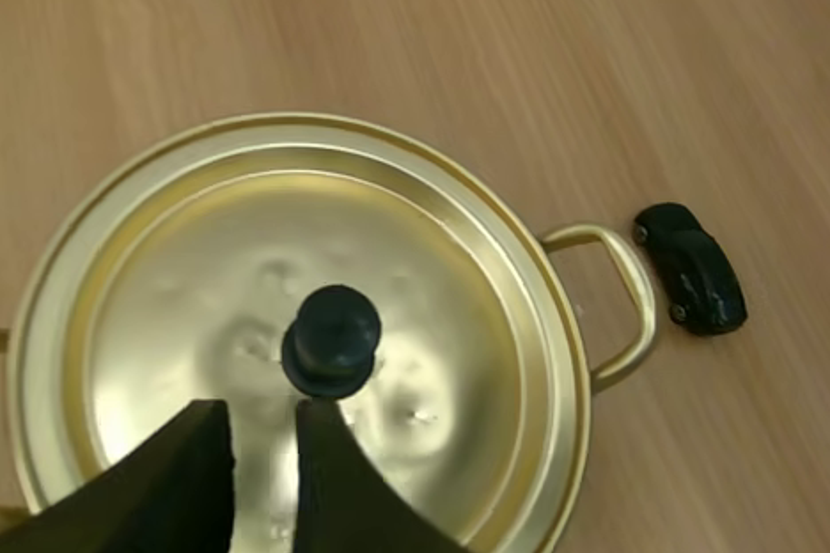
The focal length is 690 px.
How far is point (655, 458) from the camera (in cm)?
29.1
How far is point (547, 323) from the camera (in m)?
0.225
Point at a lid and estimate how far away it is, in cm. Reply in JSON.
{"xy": [171, 289], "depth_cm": 20.6}
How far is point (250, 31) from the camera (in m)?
0.344
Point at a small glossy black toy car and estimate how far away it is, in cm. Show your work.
Pixel: (690, 263)
Edge pixels: (660, 204), (721, 334)
Span in the image = √((721 − 660)² + (334 − 204)²) = 144 px
Actual span ≈ 6.7 cm
Depth = focal length × actual span / span in the image = 690 × 6.7 / 144 = 32.1 cm
